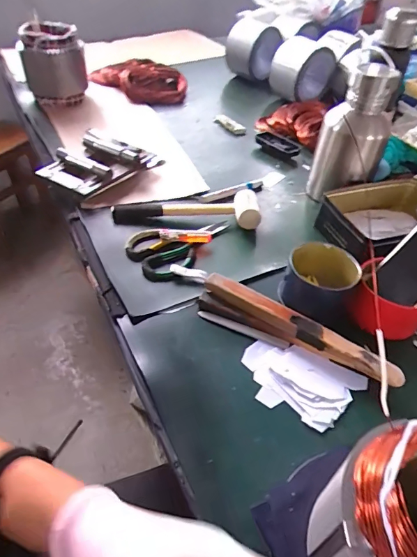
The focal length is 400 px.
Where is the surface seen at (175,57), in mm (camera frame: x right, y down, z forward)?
(-112, -748, 1363)

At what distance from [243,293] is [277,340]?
0.263ft

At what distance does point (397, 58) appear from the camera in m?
0.78

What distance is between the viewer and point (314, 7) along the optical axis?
4.475 ft

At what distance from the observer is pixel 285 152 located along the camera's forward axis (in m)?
0.93

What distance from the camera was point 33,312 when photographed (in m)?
1.62

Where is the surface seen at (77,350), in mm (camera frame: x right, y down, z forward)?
(-465, 255, 1421)

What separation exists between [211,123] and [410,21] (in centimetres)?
48.5

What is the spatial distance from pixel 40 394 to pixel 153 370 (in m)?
0.98

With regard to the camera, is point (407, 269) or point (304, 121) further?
point (304, 121)

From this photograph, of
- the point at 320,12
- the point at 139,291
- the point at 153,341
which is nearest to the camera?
the point at 153,341

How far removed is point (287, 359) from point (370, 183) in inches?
16.20

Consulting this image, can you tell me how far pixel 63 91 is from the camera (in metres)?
1.08

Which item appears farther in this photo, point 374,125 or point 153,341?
point 374,125

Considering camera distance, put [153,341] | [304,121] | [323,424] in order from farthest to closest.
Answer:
1. [304,121]
2. [153,341]
3. [323,424]

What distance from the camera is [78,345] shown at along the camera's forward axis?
56.84 inches

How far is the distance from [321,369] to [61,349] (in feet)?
3.72

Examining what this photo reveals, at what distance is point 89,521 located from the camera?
25.8cm

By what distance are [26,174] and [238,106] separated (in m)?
0.92

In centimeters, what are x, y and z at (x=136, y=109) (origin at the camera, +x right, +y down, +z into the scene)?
(-19.8, -46.1, 110.1)

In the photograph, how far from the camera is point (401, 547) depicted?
0.24 meters

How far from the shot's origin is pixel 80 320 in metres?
1.56

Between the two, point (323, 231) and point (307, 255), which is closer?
point (307, 255)
